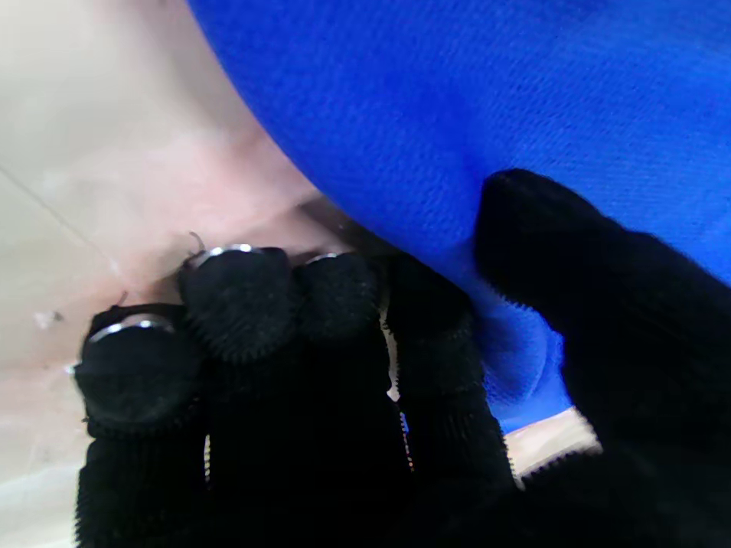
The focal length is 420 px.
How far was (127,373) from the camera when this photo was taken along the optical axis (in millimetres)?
78

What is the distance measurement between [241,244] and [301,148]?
26 millimetres

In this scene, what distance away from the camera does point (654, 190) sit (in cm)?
13.9

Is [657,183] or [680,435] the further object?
[657,183]

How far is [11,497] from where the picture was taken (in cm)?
11.7

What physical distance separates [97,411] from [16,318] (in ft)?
0.087

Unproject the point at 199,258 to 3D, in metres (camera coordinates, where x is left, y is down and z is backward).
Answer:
(0.035, -0.003, -0.086)

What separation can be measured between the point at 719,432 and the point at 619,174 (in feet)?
0.307

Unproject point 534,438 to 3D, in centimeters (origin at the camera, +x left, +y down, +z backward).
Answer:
(-10.8, 10.6, -27.4)

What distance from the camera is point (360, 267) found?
98 millimetres

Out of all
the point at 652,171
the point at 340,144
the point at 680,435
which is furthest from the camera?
the point at 652,171

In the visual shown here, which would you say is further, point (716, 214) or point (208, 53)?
point (716, 214)

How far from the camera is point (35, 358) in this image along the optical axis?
0.292ft

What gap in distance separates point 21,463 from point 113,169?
9.6 cm

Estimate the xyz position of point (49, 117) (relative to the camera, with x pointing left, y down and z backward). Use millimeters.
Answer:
(49, -24, -61)

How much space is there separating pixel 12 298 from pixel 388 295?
0.082 metres

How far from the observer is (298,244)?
96 millimetres

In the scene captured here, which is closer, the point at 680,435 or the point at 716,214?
the point at 680,435

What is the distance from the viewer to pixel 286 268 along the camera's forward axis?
0.310 ft

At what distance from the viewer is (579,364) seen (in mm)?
70

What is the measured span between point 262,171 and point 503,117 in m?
0.056

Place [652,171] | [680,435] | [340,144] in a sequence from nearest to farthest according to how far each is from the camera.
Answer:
1. [680,435]
2. [340,144]
3. [652,171]

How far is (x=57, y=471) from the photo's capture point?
0.117 metres
